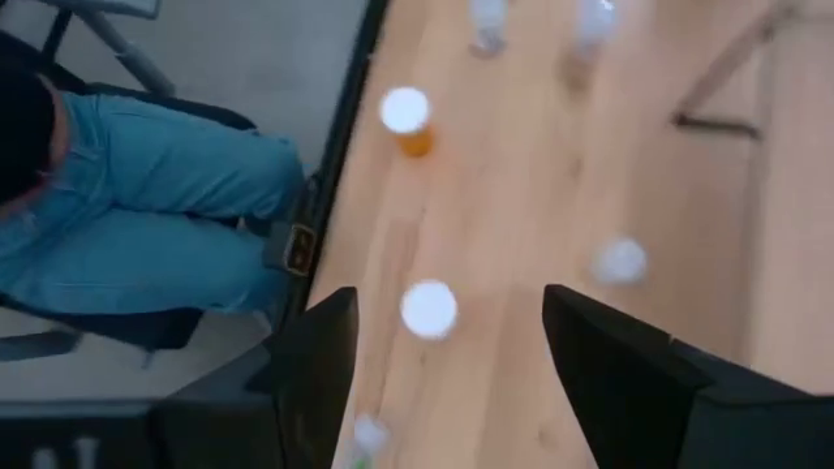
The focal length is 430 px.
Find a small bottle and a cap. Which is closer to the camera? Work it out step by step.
Small bottle: at (485, 47), depth ≈ 45.3 cm
Cap: at (430, 305), depth ≈ 34.1 cm
Compare the depths: 34.1 < 45.3
Answer: cap
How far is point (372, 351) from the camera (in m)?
0.407
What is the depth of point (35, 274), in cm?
61.1
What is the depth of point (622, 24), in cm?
43.4
